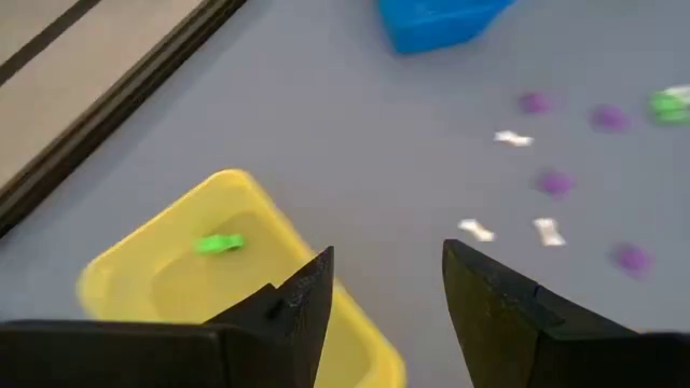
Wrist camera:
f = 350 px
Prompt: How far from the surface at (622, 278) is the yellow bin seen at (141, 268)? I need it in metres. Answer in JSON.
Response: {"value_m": 0.393}

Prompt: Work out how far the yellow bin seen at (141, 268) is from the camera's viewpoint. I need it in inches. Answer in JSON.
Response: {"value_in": 10.3}

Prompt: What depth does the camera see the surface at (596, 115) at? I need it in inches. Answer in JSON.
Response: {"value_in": 13.6}

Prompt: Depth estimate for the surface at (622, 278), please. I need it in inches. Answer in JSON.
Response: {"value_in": 11.6}

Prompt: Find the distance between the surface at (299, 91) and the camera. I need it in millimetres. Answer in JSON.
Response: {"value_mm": 344}

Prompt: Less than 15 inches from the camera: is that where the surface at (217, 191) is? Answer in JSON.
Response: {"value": true}

